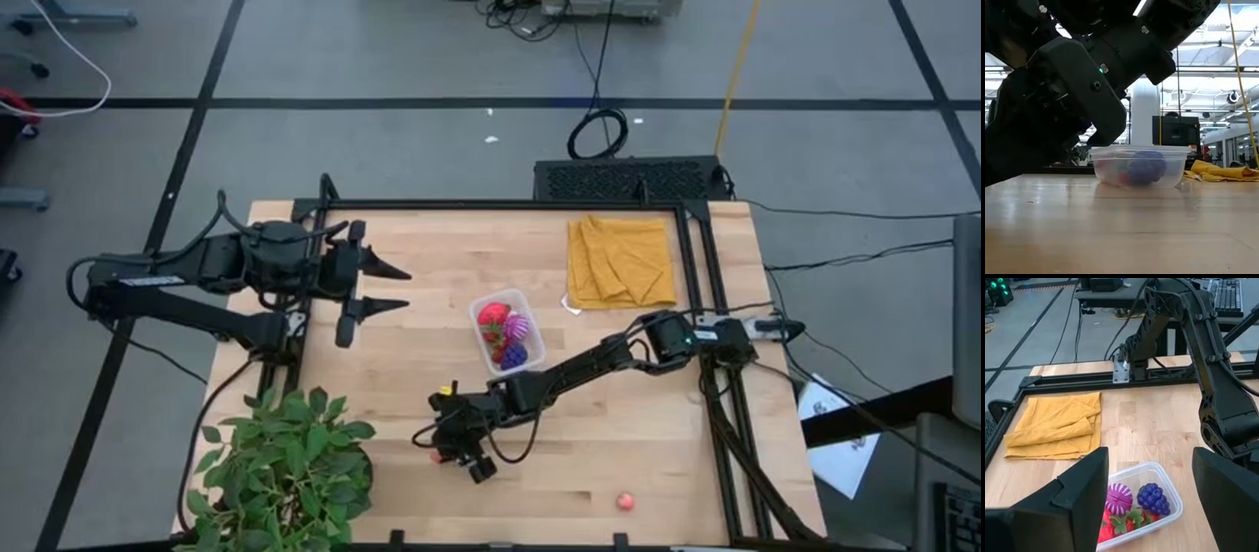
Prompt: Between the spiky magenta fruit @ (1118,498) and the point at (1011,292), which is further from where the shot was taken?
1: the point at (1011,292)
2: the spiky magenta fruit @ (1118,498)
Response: 1

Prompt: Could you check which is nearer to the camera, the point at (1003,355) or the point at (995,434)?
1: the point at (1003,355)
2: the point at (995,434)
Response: 2

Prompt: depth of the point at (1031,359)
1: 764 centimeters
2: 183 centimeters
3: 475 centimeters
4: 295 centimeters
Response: 4

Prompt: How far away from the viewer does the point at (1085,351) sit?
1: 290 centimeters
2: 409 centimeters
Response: 1

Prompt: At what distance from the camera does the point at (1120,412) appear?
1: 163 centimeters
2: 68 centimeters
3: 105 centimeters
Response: 2

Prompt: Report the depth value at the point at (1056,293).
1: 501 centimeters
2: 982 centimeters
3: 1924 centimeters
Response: 1

